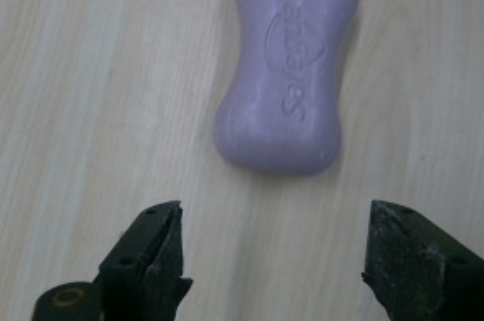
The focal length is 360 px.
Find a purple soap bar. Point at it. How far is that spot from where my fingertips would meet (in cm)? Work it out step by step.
Where the fingertips would meet: pixel (277, 224), depth ≈ 11.4 cm
Purple soap bar: pixel (277, 124), depth ≈ 13.5 cm
Ahead = object depth - fingertip depth = 13.5 - 11.4 = 2.1 cm
Right of the fingertips ≈ 0.2 cm
Down from the fingertips ≈ -3.6 cm
Total distance = sqrt(ahead^2 + right^2 + down^2) = sqrt(2.1^2 + 0.2^2 + (-3.6)^2) = 4.2 cm
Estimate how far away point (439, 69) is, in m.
0.165
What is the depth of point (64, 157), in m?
0.167
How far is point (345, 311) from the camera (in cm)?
15.9
